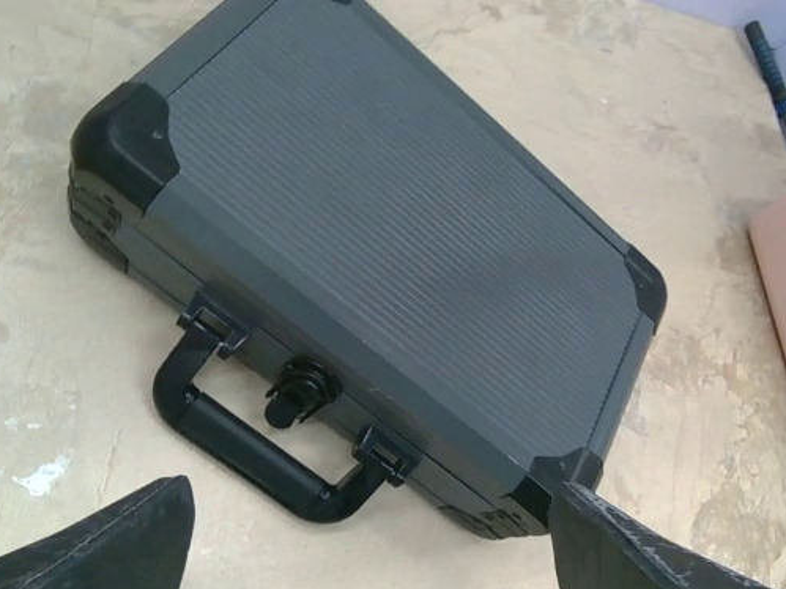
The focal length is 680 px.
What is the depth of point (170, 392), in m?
0.372
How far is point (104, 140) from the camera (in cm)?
31.3
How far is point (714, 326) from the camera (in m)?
0.635
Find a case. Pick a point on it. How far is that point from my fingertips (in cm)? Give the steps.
Where the fingertips would meet: pixel (370, 493), depth: about 14.8 cm
Case: pixel (378, 259), depth: about 36.4 cm
Forward = object depth - fingertip depth = 36.4 - 14.8 = 21.6 cm
Right of the fingertips: about -0.6 cm
Down from the fingertips: about -8.9 cm
Straight-line distance = sqrt(forward^2 + right^2 + down^2) = sqrt(21.6^2 + (-0.6)^2 + (-8.9)^2) = 23.4 cm
